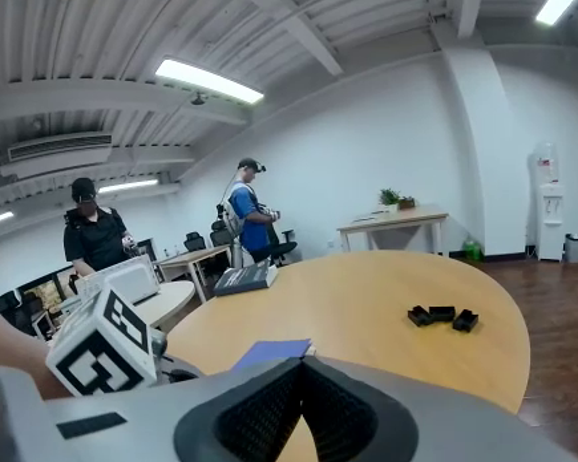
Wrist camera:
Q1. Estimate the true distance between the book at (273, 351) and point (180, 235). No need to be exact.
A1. 5.8 m

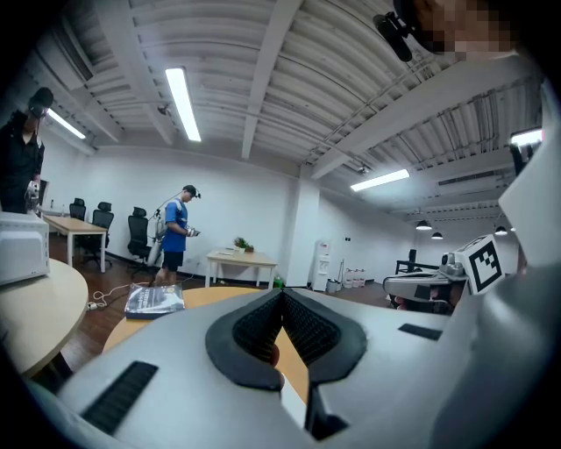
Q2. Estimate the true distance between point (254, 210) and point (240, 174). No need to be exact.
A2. 0.9 m

